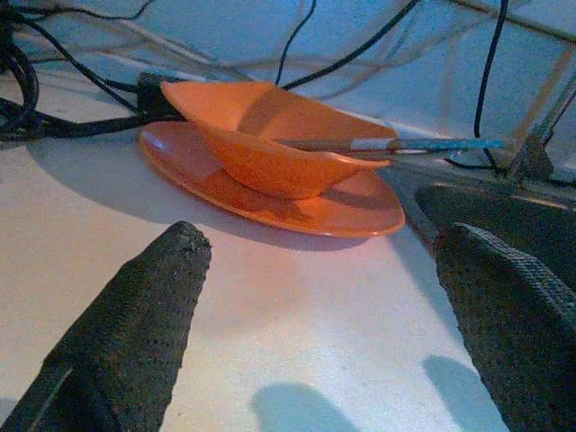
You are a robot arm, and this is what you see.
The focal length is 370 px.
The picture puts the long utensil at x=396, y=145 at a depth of 27.1 cm.
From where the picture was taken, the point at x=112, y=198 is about 24.8 cm away.
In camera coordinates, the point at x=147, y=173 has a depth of 28.7 cm.
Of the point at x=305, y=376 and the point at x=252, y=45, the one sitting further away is the point at x=252, y=45.
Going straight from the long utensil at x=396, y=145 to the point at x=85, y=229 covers 21.5 cm.
